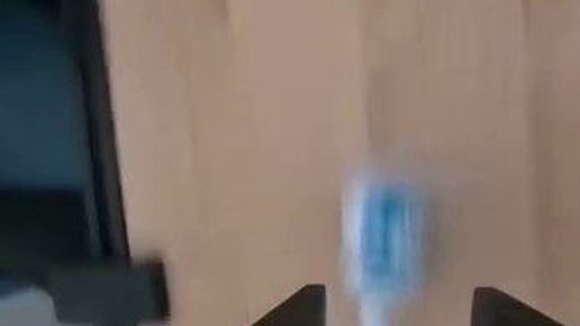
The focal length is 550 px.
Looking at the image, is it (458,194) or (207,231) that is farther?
(207,231)

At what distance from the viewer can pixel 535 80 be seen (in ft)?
0.45

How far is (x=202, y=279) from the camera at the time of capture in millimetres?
196

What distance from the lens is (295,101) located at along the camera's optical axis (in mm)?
174

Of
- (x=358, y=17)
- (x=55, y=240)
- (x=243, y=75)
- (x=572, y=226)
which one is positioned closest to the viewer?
(x=572, y=226)

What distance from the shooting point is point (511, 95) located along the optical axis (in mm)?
140

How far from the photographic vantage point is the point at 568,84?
132mm

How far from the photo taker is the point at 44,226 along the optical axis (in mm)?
243

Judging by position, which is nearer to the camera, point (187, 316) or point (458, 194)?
point (458, 194)

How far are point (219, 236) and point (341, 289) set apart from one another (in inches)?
1.90

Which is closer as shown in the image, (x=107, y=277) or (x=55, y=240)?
(x=107, y=277)

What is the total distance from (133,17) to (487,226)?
0.464ft

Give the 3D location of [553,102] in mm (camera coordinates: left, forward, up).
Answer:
(-67, 134, 15)

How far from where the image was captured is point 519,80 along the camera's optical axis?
5.46 inches

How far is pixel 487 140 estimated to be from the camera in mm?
143

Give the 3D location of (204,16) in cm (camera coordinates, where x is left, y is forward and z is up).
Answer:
(2.7, 19.0, 4.8)

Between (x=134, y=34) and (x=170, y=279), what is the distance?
88mm

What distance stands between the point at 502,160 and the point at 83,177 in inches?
6.11

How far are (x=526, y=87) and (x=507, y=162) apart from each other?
2.0 cm

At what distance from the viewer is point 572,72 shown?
0.13 metres

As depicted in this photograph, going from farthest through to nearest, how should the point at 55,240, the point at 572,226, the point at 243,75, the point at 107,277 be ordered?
the point at 55,240
the point at 107,277
the point at 243,75
the point at 572,226

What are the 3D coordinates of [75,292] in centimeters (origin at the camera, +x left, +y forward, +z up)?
(8.1, 21.9, -5.0)
